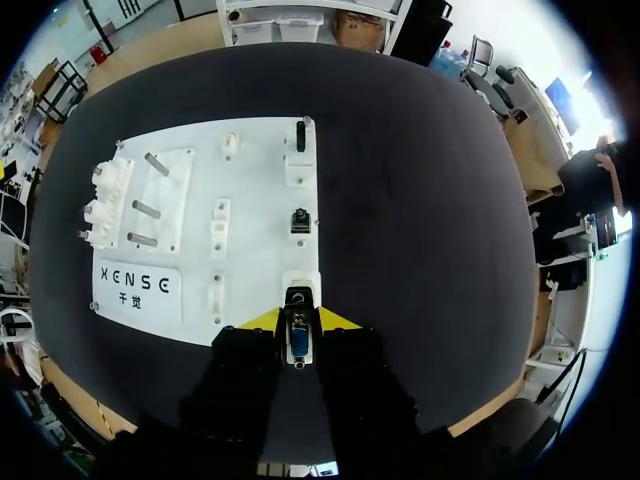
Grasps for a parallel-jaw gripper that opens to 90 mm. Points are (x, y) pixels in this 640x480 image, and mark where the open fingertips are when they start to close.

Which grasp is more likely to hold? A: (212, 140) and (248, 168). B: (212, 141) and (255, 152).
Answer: B

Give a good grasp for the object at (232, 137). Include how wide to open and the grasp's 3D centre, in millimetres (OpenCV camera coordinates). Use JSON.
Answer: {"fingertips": [[217, 147], [246, 151]], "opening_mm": 36, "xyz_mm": [-84, -92, 207]}

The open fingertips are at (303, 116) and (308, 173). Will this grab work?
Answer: Yes

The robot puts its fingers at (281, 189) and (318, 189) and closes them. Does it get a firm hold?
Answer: No

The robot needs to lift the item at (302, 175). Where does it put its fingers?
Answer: [[280, 149], [319, 149]]

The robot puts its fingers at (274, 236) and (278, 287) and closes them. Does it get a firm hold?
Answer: No

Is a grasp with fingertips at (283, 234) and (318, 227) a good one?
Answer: Yes

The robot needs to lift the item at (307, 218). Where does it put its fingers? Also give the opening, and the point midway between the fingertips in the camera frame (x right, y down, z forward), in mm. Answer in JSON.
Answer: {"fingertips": [[279, 225], [321, 226]], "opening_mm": 38, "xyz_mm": [-7, -7, 194]}

